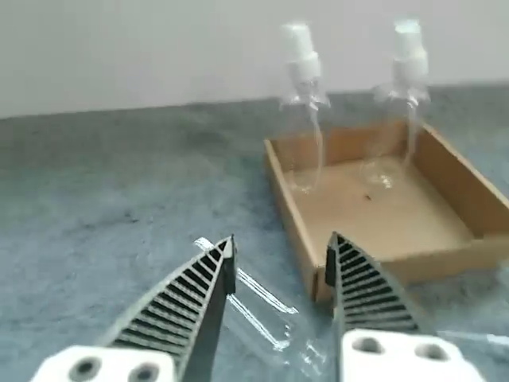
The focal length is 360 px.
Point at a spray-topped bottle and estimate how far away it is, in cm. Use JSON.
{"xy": [303, 107], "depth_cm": 27.8}
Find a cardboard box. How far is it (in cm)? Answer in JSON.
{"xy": [441, 226], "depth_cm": 29.3}
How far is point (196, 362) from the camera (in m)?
0.084
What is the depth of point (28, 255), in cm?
29.1
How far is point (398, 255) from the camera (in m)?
0.225
